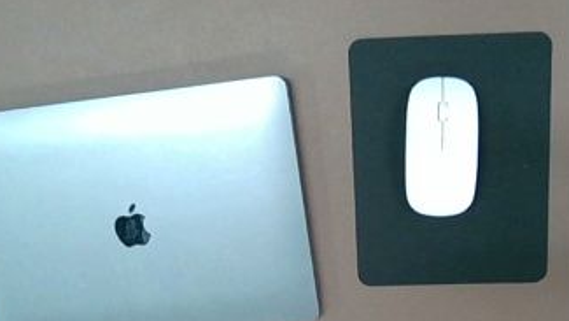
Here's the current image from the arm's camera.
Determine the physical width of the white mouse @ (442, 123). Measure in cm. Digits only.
5.6
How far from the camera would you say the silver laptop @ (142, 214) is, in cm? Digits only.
58.0
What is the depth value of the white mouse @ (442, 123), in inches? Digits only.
21.2
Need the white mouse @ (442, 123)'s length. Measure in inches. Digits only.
4.4
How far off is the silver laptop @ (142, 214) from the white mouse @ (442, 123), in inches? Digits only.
10.4
